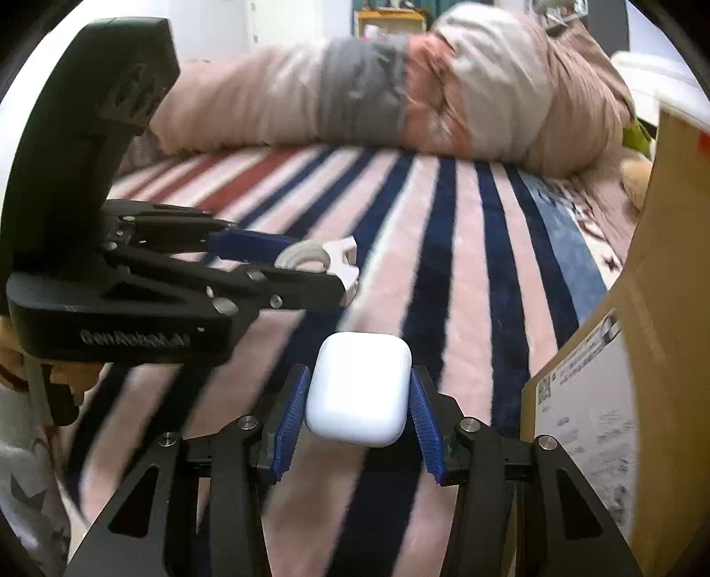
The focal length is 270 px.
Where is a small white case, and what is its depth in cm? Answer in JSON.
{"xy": [358, 393], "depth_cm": 10.2}
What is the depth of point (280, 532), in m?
0.100
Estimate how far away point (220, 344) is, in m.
0.068
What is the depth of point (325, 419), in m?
0.098
